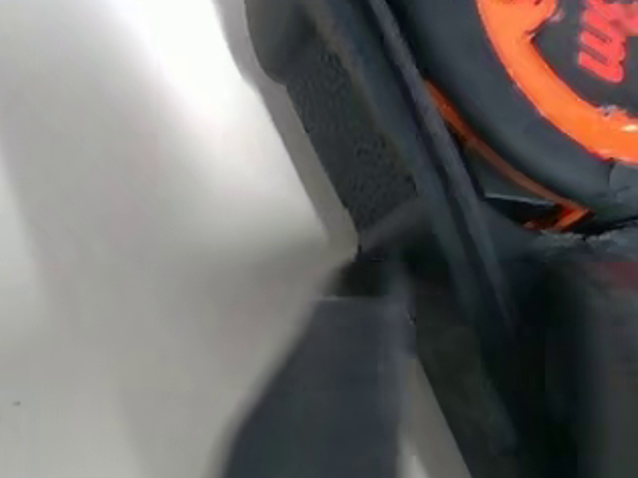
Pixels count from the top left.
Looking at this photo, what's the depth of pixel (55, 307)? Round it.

11 centimetres

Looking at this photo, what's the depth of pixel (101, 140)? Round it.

12 centimetres

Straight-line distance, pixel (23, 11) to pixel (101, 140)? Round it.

2 centimetres

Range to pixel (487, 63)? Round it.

10 centimetres

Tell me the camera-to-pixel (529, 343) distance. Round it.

9 centimetres

